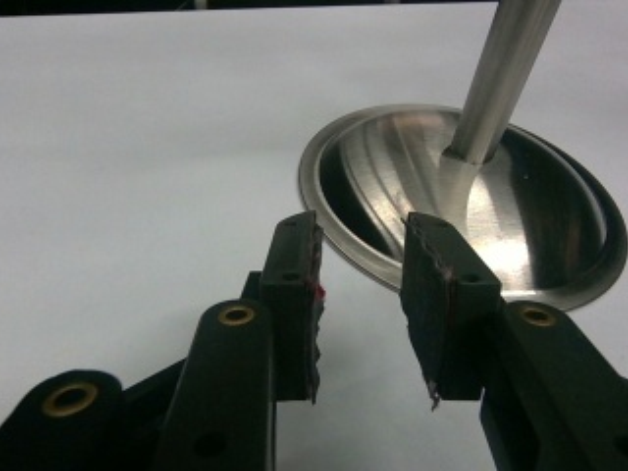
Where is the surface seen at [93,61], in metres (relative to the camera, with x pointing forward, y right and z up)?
(0.263, -0.136, 0.107)

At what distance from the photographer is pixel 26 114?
217 mm

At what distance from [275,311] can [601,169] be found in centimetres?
21.9

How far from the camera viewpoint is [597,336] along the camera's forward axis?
5.72 inches

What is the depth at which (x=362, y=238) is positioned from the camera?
6.52 inches

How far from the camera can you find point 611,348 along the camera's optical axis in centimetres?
14.2

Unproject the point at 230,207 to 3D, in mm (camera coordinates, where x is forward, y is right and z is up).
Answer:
(180, -35, 12)

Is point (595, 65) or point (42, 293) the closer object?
point (42, 293)

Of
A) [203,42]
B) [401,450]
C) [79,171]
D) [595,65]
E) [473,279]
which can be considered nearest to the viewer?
[473,279]

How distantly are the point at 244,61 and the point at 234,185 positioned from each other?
129 mm

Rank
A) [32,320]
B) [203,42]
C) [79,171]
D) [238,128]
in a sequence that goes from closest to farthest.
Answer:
[32,320]
[79,171]
[238,128]
[203,42]

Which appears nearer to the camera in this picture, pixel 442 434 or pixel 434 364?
pixel 434 364

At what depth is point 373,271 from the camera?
156mm

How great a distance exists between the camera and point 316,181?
0.619 feet

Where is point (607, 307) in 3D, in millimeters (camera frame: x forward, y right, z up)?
(155, 109, -27)

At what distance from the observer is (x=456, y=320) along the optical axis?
76 millimetres

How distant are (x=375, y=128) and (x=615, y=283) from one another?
0.127 meters

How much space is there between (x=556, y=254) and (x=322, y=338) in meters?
0.101

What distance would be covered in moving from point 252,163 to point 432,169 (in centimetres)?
8.5

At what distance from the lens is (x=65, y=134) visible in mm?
208

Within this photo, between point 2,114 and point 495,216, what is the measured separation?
0.797 ft

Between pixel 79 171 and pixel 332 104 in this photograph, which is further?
pixel 332 104

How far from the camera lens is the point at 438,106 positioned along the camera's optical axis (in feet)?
0.790
